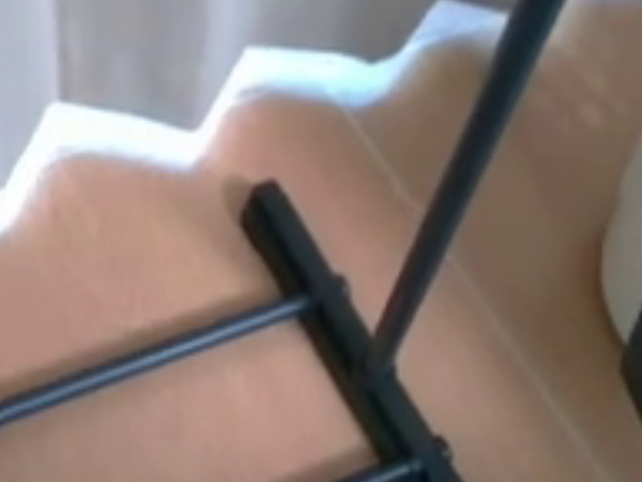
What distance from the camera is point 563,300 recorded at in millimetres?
1019

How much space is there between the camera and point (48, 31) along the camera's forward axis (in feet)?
2.979

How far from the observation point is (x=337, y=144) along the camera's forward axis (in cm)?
109.0

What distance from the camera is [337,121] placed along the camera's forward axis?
1108 millimetres

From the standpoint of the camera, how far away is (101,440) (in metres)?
0.856

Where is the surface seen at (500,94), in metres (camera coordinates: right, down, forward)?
(0.096, -0.079, 0.639)

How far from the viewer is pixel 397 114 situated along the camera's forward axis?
44.39 inches

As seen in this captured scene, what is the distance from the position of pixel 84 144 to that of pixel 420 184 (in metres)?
0.320

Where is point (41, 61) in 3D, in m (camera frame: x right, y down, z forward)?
(-0.235, -0.151, 0.915)

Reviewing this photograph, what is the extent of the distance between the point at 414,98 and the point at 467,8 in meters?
0.115

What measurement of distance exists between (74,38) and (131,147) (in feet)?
0.442

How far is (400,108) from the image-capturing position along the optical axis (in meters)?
1.131

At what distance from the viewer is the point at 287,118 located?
1.099 m

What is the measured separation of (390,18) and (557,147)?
208 millimetres

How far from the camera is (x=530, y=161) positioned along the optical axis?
111.6 cm

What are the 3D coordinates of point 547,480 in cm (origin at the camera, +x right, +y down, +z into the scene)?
(18.0, 19.5, 90.4)
